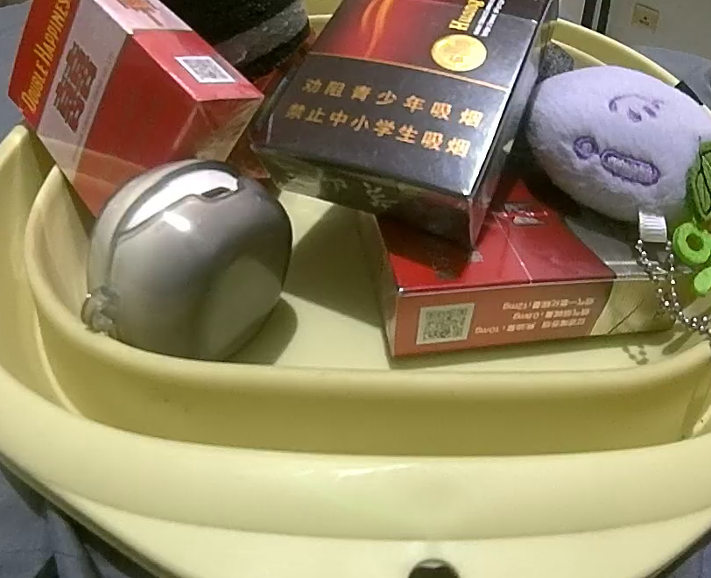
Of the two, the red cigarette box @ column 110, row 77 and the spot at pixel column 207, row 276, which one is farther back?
red cigarette box @ column 110, row 77
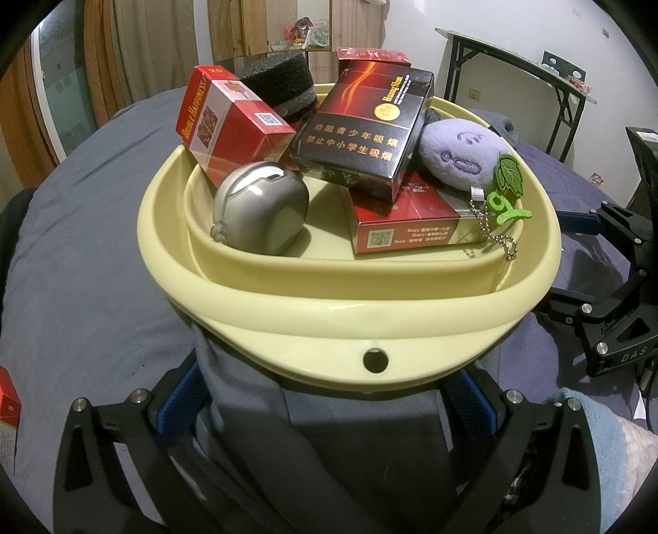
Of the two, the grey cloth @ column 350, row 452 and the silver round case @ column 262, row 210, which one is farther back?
silver round case
